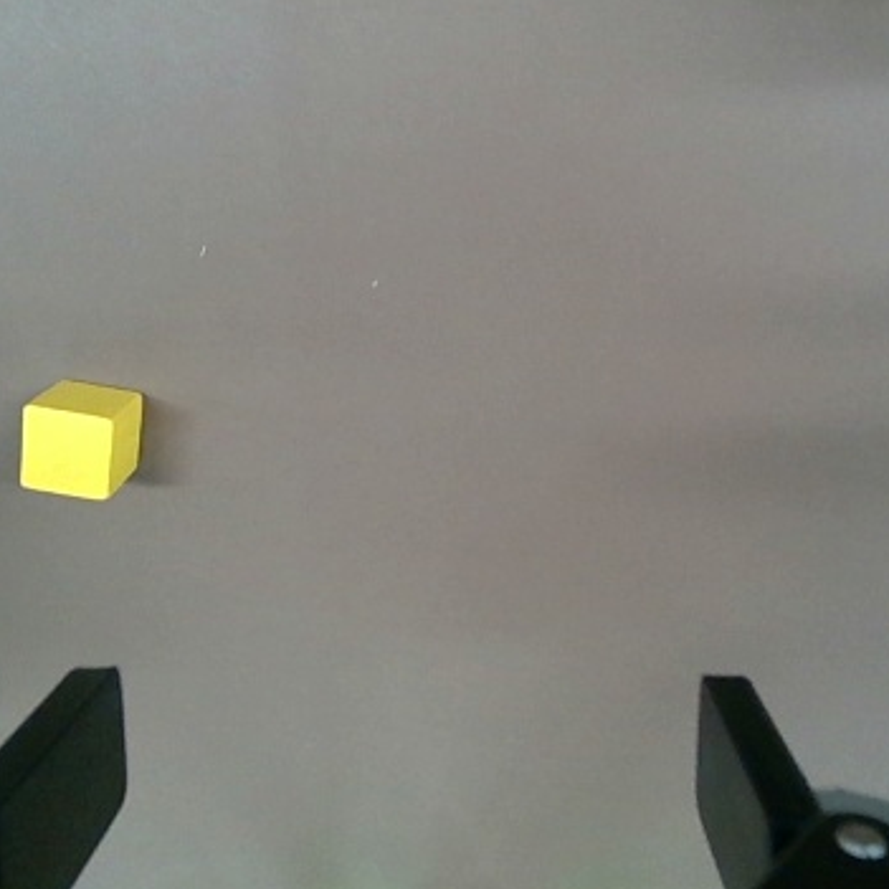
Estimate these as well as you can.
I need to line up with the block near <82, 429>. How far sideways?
left: 20.4cm
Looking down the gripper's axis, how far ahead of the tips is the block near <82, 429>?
36.6cm
